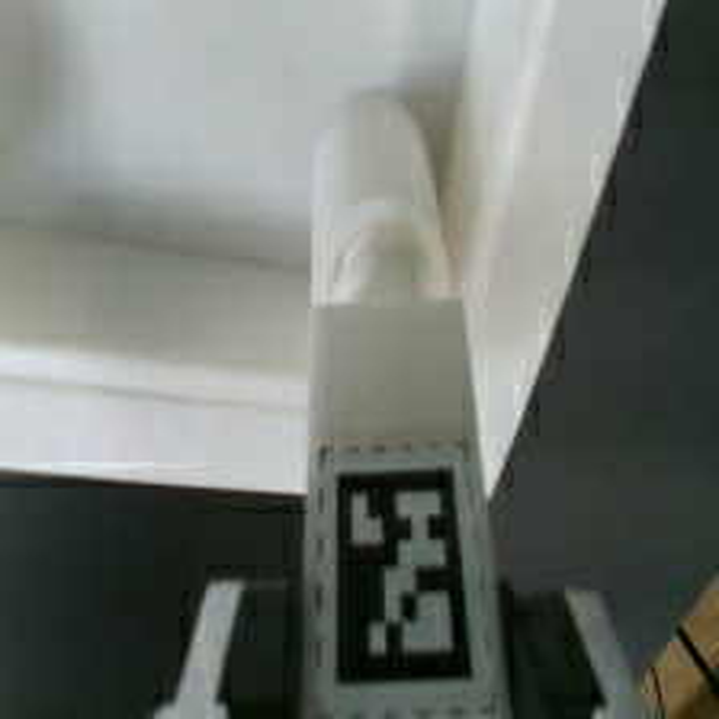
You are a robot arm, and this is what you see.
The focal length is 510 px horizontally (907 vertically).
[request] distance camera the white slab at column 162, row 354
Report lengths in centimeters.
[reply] 12.9 centimeters.
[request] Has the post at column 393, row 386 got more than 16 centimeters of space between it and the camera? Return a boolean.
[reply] False
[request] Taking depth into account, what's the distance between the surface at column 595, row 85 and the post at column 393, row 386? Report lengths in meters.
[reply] 0.056 meters.
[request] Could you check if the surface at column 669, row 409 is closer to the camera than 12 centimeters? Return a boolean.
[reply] False
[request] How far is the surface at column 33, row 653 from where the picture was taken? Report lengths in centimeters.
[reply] 23.3 centimeters.
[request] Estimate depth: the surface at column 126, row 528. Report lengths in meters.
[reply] 0.199 meters.
